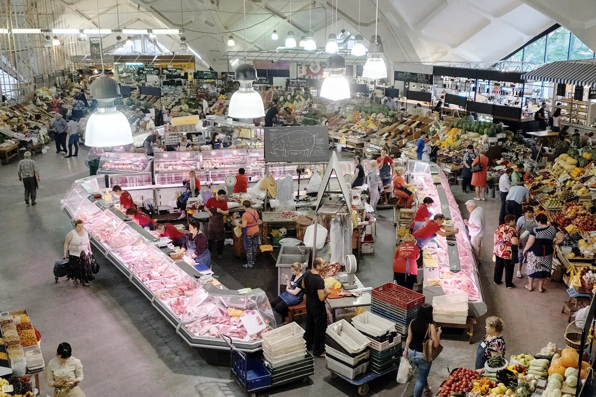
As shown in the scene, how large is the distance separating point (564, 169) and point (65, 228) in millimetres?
10535

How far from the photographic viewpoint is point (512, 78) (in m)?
17.2

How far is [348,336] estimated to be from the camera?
669 centimetres

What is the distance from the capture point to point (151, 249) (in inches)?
338

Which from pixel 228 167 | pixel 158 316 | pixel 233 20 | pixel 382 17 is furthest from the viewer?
pixel 233 20

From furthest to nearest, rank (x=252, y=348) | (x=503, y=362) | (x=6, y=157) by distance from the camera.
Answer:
1. (x=6, y=157)
2. (x=252, y=348)
3. (x=503, y=362)

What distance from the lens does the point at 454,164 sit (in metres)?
15.8

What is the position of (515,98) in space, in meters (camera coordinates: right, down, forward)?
(7.24, -3.32, 19.67)

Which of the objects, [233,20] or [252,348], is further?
[233,20]

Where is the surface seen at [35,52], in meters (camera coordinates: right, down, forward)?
(-14.16, -7.89, 31.64)

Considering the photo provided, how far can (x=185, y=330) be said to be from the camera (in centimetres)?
712

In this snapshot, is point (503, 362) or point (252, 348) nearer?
point (503, 362)

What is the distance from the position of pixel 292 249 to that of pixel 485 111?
37.0ft

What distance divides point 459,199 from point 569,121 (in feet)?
16.1

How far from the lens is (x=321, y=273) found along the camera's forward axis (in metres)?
7.71

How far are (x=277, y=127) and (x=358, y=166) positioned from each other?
2402 millimetres

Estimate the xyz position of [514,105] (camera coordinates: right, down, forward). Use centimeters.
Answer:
(706, -303, 1928)

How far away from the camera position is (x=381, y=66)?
25.6 feet

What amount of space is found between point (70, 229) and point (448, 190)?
25.7 feet

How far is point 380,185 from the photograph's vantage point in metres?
13.9

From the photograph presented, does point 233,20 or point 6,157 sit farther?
point 233,20

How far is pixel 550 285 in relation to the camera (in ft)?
30.8

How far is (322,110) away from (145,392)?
18463mm
